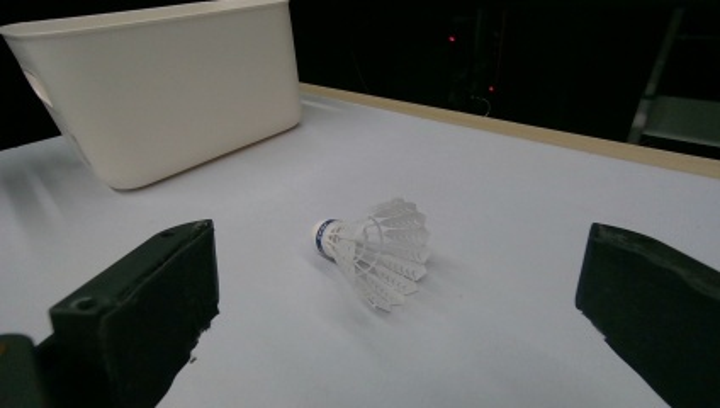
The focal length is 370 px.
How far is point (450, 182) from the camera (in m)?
0.342
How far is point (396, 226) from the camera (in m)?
0.226
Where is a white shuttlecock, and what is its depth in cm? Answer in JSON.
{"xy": [350, 242], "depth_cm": 20.7}
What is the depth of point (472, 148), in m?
0.400
